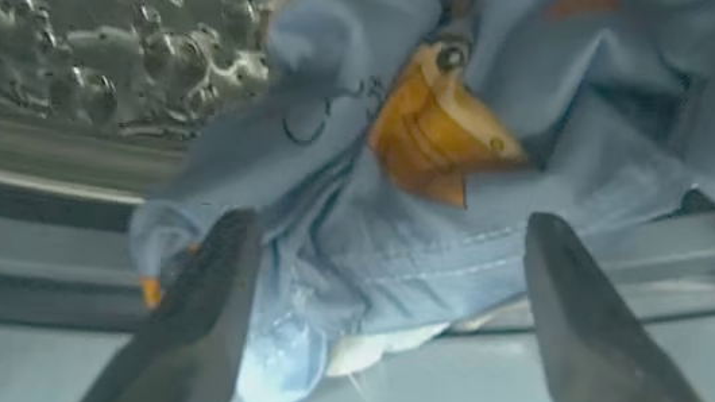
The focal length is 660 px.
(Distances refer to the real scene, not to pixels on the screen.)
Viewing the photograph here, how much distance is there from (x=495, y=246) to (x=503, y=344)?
37mm

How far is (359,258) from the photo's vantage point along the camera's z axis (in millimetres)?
140

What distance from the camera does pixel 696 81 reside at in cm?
12.8

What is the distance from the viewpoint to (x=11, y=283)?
5.92 inches

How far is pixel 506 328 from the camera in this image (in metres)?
0.160

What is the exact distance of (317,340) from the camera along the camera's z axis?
0.480ft

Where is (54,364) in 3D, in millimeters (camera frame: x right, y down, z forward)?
(-65, 35, 150)

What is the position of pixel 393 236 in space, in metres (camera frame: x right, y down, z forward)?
(0.008, 0.008, 0.138)

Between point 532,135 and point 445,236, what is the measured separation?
30 millimetres

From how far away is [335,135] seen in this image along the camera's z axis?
0.147 metres

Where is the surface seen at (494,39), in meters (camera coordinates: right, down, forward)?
(0.032, -0.038, 0.151)

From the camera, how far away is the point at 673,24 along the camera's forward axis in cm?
13.3

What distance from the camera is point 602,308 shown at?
0.080 m

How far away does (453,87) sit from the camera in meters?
0.144
